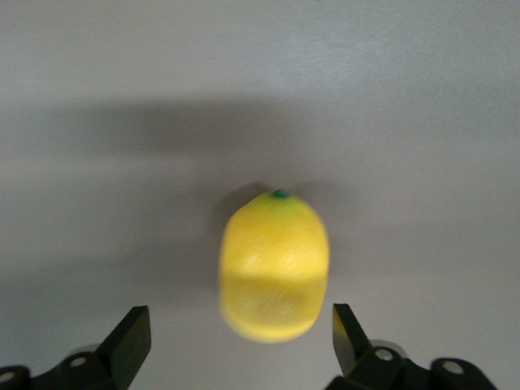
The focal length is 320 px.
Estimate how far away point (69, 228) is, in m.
0.20
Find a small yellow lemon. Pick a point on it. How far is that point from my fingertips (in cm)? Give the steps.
Where the fingertips would meet: at (241, 310), depth ≈ 16.4 cm
Small yellow lemon: at (275, 243), depth ≈ 15.1 cm
Ahead = object depth − fingertip depth = 15.1 − 16.4 = -1.3 cm
Right of the fingertips ≈ 1.7 cm
Down from the fingertips ≈ -3.7 cm
Total distance = √(ahead² + right² + down²) = √((-1.3)² + 1.7² + (-3.7)²) = 4.3 cm
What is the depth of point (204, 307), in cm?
22.6
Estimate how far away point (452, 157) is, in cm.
19.6
